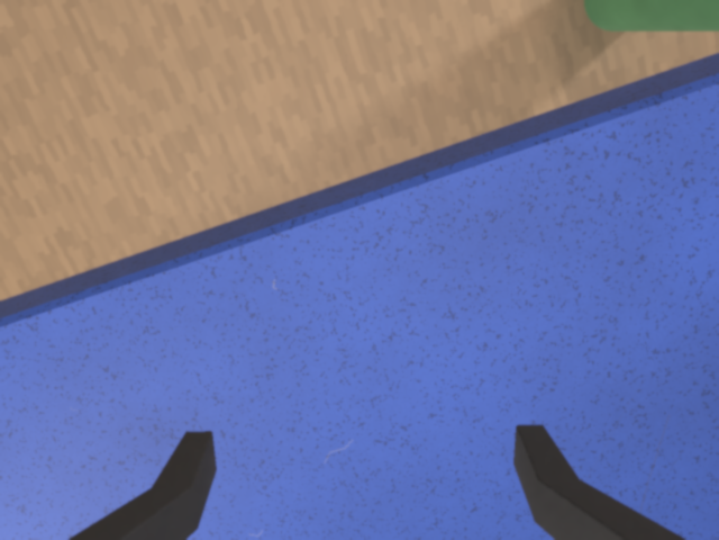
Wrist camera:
Pixel (715, 347) is located 0.112 metres from the end effector's fingertips.
The TCP must translate sideways to align with pixel (434, 442), by 0.022 metres right.
Relative to my fingers, pixel (24, 359) is on my left.
Moving straight along its axis, the tool tip reaches the level of pixel (434, 442) after 0.055 metres.
The fingertips would draw even with pixel (24, 359) after a forward move of 0.059 metres.
